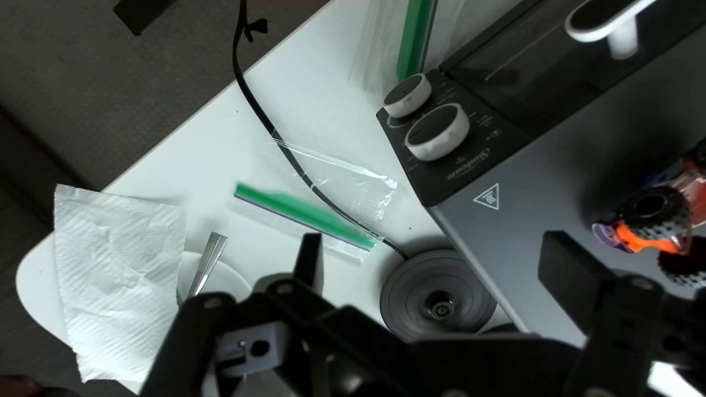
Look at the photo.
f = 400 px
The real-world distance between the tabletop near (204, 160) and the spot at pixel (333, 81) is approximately 16.3 centimeters.
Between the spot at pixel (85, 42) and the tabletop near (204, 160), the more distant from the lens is the spot at pixel (85, 42).
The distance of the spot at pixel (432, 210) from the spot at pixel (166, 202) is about 33.5 centimeters.
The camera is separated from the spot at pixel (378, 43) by 39.0 centimeters.
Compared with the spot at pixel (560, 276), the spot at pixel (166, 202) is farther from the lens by 30.8 centimeters.
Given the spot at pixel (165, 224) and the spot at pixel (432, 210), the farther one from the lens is the spot at pixel (165, 224).
